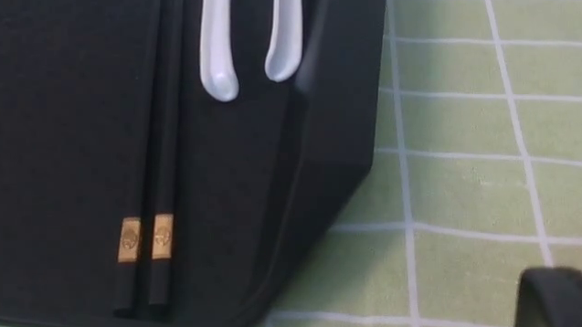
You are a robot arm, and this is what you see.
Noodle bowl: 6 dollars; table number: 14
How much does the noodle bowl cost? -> The noodle bowl costs 6 dollars.
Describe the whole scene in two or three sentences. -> A black tray or box holds two dark sticks with gold-coloured bands and two smooth white handles, like those of spoons. It rests on a light green surface crossed by a grid of pale lines. Part of a dark object shows at the lower right edge.
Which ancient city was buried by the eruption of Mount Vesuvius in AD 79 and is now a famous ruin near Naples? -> The city was Pompeii.
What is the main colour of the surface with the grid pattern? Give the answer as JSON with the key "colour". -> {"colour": "green"}
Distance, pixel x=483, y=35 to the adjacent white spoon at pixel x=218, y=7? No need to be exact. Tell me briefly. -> Looks like 0.12 metres.
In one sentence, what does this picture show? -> It shows a black tray holding two dark sticks with gold-coloured bands and two white spoon-like handles, on a green surface with a pale grid.
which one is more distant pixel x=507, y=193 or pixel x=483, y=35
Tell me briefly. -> Pixel x=483, y=35 is deeper.
